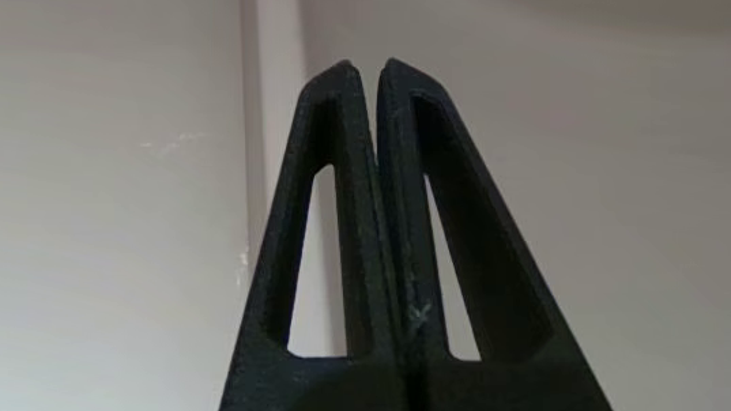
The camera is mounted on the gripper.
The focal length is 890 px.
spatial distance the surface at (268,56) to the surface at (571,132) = 20.6 centimeters.
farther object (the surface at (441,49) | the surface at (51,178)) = The surface at (441,49).
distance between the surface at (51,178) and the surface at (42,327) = 6.2 centimeters.
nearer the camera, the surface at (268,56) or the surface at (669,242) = The surface at (268,56).
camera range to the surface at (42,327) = 28.1 centimeters.
